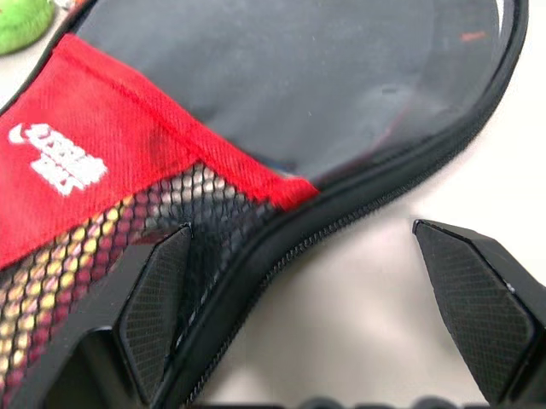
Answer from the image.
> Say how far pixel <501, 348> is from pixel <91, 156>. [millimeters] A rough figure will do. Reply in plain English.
Estimated: 126 millimetres.
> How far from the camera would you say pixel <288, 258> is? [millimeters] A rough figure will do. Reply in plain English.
It's roughly 98 millimetres from the lens.
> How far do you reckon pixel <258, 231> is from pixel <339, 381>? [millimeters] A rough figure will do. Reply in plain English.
They're about 48 millimetres apart.
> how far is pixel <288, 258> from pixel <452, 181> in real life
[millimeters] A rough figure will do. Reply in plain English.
Around 62 millimetres.
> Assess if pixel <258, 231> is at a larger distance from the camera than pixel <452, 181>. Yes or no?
no
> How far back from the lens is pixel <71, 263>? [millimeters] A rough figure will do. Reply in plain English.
The camera is 98 millimetres from pixel <71, 263>.
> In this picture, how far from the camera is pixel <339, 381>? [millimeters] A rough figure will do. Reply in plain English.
Estimated at 94 millimetres.
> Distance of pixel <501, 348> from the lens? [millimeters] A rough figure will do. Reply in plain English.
67 millimetres, roughly.
